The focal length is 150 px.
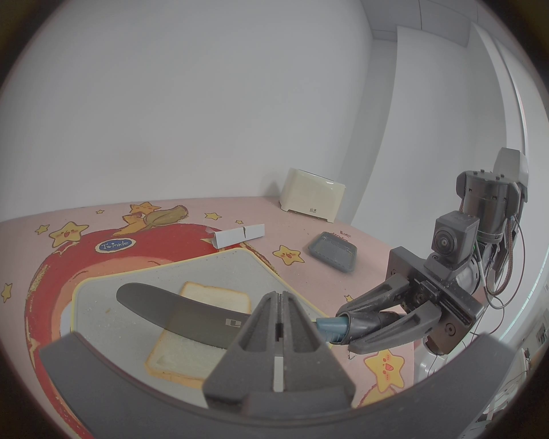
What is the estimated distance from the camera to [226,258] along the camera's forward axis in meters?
0.217

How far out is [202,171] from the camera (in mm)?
395

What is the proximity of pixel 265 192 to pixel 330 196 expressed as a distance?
277 mm

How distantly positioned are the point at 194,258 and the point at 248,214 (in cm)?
23.3

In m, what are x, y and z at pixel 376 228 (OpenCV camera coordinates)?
(0.876, 0.082, 1.111)

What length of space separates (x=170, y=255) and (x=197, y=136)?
318 mm

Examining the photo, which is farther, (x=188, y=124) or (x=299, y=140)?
(x=299, y=140)

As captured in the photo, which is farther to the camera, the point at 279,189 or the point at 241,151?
the point at 279,189

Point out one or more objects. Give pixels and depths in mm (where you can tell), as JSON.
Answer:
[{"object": "bread", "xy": [217, 298], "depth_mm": 139}, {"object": "knife", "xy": [177, 311]}]

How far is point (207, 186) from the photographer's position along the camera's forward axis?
0.428 meters

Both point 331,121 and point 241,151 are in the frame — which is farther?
point 331,121

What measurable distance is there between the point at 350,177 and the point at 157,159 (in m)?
1.341

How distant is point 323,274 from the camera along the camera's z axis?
25.1cm

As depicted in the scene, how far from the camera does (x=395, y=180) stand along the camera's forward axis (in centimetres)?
94.8

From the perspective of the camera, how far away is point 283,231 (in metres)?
0.379

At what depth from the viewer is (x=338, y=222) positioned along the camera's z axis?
61.3cm

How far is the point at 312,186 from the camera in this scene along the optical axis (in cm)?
51.5

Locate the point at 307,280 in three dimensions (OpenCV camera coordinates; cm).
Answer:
(5.5, 10.0, 22.7)
